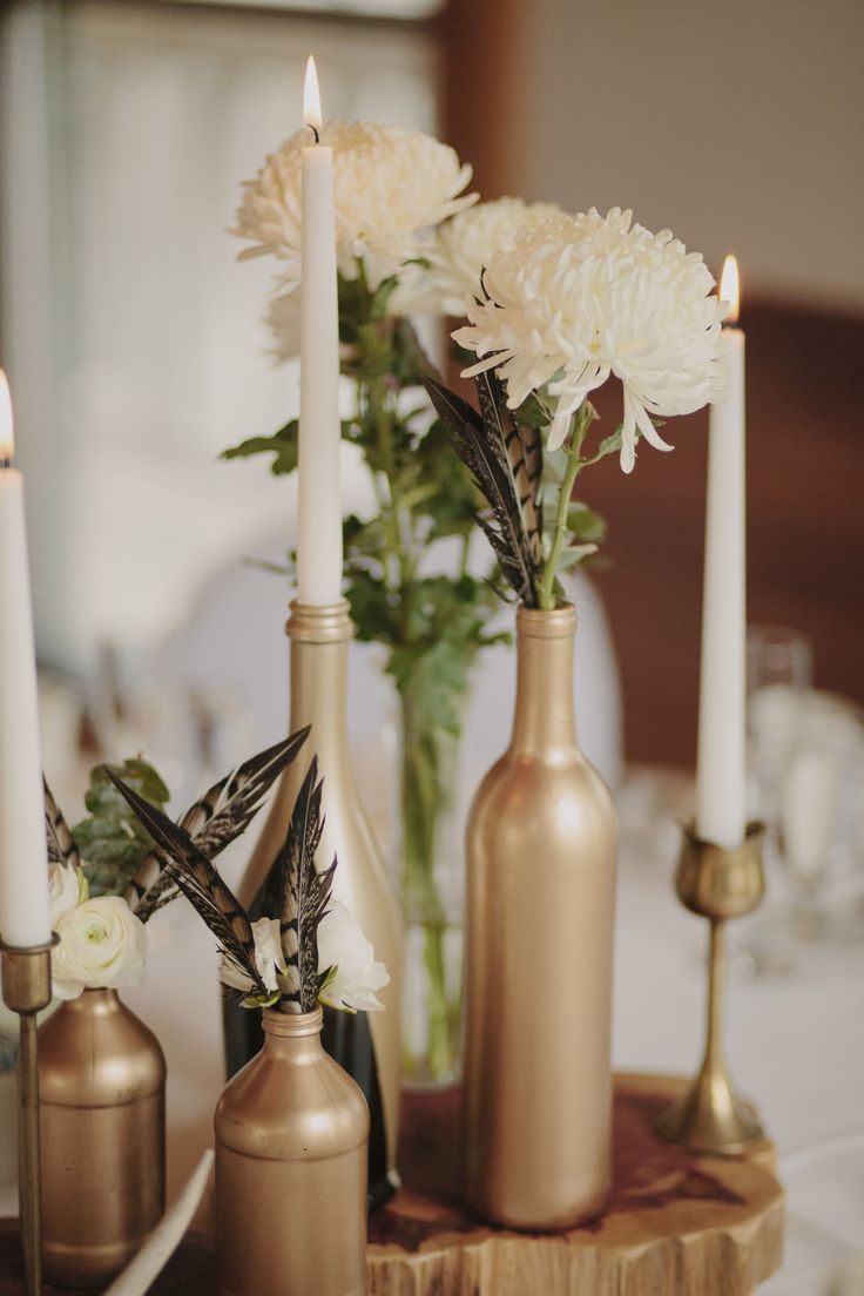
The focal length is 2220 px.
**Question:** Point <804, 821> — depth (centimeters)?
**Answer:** Roughly 145.1 centimetres.

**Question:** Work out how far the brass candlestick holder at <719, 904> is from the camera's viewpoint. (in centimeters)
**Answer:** Roughly 113.4 centimetres.

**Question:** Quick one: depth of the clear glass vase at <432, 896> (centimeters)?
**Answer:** Roughly 125.1 centimetres.

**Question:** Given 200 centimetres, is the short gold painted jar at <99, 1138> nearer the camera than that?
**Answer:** Yes.

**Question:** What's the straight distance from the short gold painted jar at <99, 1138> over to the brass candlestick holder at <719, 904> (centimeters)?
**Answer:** Roughly 34.5 centimetres.

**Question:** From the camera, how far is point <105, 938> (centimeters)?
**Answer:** Roughly 96.2 centimetres.

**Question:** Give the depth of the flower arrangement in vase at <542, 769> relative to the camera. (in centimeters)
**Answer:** Roughly 103.0 centimetres.

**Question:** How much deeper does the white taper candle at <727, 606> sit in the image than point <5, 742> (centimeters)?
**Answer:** Roughly 20.6 centimetres.

